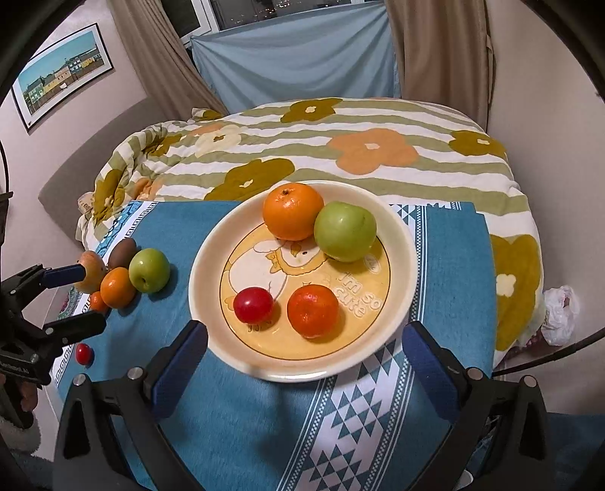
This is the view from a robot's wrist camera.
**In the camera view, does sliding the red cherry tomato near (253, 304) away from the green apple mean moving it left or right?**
left

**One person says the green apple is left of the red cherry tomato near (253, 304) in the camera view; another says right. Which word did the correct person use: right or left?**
right

